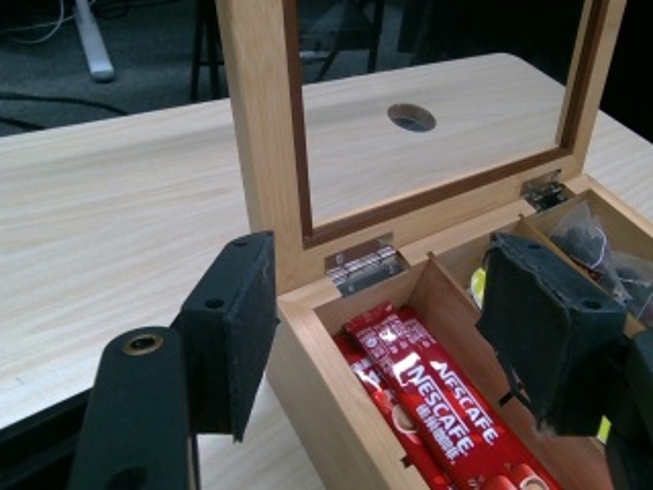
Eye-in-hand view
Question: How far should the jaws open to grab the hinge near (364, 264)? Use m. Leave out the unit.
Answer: 0.02

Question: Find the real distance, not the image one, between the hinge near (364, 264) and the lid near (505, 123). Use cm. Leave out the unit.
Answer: 11

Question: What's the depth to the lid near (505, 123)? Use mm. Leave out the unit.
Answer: 242

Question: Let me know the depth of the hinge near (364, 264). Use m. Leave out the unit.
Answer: 0.21

